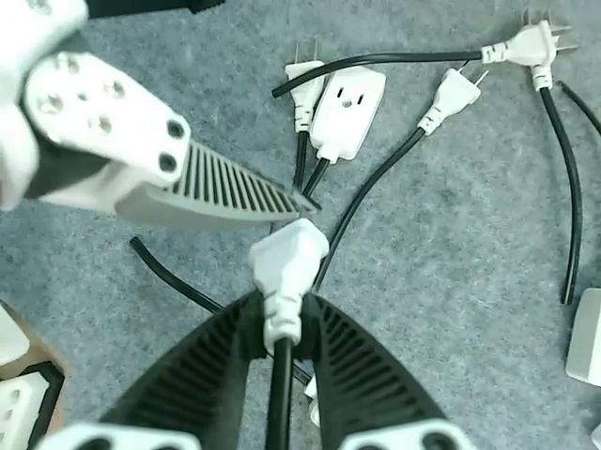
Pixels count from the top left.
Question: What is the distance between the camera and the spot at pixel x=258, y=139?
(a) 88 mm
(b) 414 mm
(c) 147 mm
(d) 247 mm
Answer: d

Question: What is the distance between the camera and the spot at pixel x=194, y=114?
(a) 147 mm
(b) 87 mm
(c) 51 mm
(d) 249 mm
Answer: d

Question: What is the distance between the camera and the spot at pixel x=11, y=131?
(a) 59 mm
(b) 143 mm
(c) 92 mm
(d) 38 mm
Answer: c

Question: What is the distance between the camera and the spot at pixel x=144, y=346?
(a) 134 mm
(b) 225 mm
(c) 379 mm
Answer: b

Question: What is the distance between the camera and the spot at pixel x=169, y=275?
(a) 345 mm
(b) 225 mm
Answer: b

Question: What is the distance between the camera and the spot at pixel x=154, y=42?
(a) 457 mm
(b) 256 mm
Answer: b

